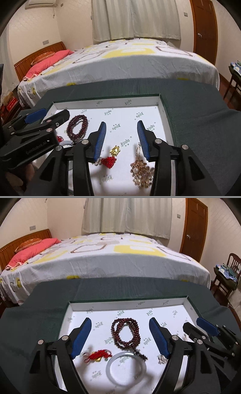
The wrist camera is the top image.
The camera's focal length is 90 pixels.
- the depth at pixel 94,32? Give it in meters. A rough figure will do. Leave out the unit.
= 1.36
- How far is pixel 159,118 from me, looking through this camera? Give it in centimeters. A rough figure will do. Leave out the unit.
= 19
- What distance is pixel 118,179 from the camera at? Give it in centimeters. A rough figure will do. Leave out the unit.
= 11
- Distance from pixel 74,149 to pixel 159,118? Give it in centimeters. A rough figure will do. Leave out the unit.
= 18
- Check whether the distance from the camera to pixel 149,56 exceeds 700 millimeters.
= No
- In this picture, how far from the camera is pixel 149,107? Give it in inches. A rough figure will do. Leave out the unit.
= 9
